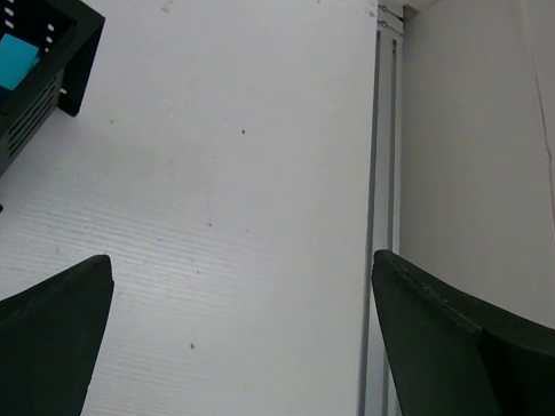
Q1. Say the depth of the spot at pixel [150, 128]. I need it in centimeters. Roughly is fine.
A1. 40 centimeters

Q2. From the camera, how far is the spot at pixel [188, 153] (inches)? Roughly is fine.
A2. 16 inches

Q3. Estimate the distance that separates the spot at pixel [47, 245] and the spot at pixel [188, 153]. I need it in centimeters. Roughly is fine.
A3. 14 centimeters

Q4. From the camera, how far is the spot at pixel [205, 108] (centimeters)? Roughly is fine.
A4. 44 centimeters

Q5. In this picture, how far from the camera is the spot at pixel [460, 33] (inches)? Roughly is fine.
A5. 23 inches

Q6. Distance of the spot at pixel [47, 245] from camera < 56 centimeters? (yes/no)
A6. yes

